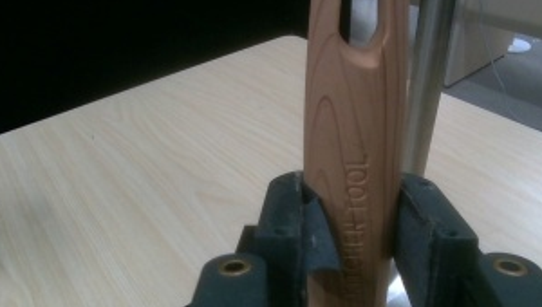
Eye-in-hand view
proximity winner the wooden handle at 360,141 vs the surface at 448,107 ... The wooden handle at 360,141.
depth gap the surface at 479,17 vs the surface at 163,244 ... 1.219 m.
range to the surface at 524,251 ... 0.302 m.
camera depth of the surface at 127,8 ... 1.006 m.
